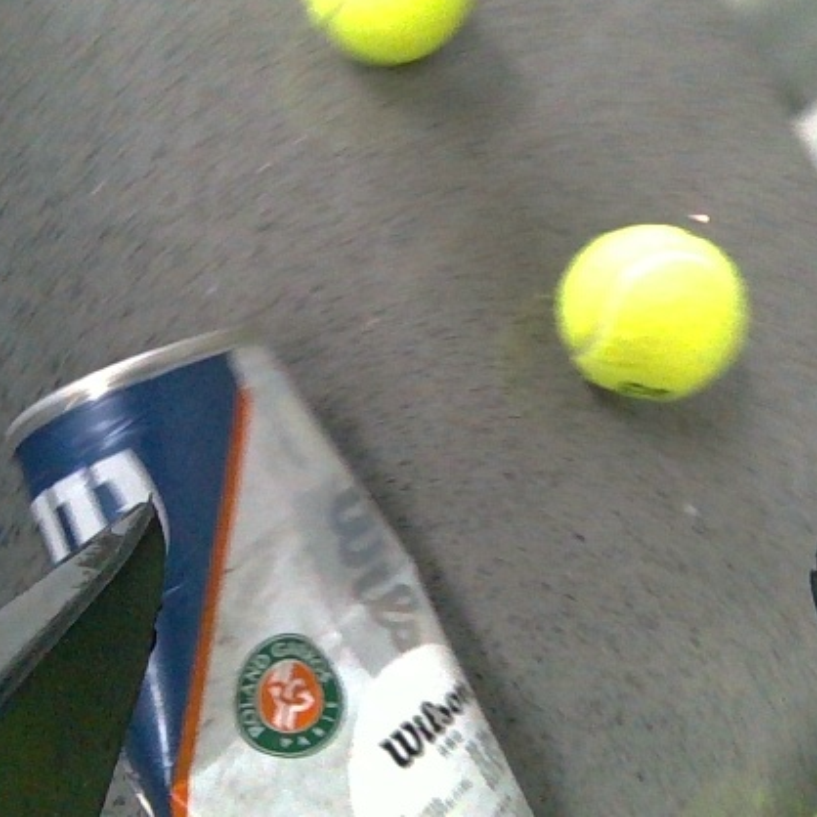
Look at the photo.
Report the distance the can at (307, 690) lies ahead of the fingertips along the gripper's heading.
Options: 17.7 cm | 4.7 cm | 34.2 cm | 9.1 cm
4.7 cm
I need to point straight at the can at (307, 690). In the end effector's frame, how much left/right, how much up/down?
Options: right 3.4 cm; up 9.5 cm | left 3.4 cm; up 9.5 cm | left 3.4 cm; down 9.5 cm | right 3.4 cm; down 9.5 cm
left 3.4 cm; down 9.5 cm
